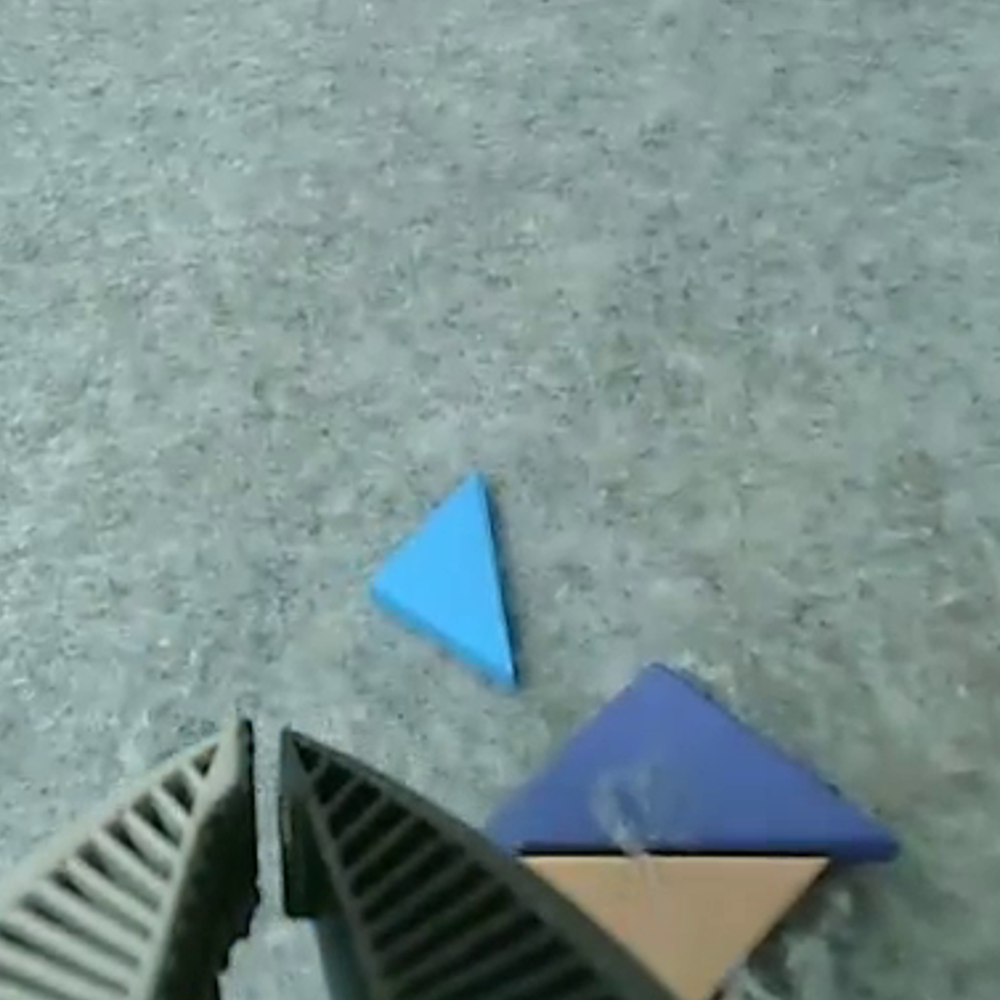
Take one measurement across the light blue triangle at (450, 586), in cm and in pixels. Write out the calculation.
True span ~ 2.5 cm
Edge pixels: (376, 598), (504, 579)
Apparent span = sqrt((504 - 376)**2 + (598 - 579)**2) = 129 px
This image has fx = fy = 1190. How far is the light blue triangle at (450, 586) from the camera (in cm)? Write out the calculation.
Distance from the camera = focal length * true span / apparent span = 1190 * 2.5 / 129 = 23.1 cm
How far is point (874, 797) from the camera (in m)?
0.19
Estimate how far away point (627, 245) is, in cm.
27.7
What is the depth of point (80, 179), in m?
0.32
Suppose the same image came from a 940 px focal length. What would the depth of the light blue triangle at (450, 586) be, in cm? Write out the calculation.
Distance from the camera = focal length * true span / apparent span = 940 * 2.5 / 129 = 18.2 cm
